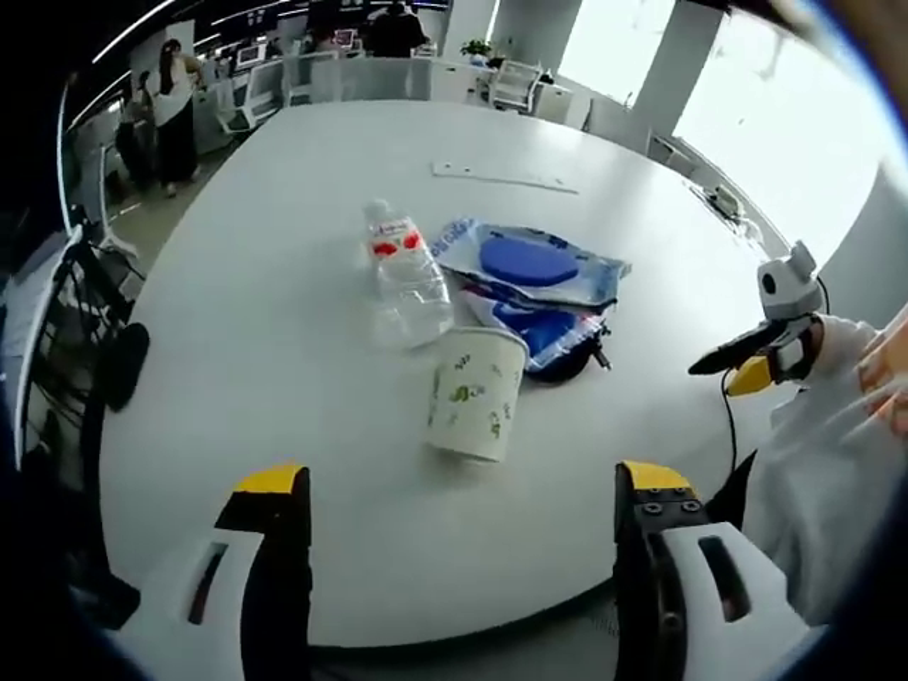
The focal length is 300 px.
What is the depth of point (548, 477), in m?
0.22
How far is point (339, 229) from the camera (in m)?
0.33
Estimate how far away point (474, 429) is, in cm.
18.0
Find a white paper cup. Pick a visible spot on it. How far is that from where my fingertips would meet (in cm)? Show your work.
Where the fingertips would meet: at (456, 453), depth ≈ 12.4 cm
White paper cup: at (480, 368), depth ≈ 19.2 cm
Ahead = object depth - fingertip depth = 19.2 - 12.4 = 6.8 cm
Right of the fingertips ≈ 1.4 cm
Down from the fingertips ≈ -3.1 cm
Total distance = √(ahead² + right² + down²) = √(6.8² + 1.4² + (-3.1)²) = 7.6 cm
